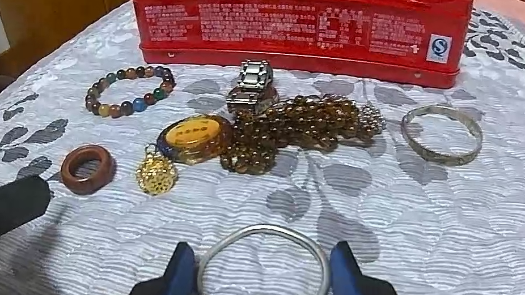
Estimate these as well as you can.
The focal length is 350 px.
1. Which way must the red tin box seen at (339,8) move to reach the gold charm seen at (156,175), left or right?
Left
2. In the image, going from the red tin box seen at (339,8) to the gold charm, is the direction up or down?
Down
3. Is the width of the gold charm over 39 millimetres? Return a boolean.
False
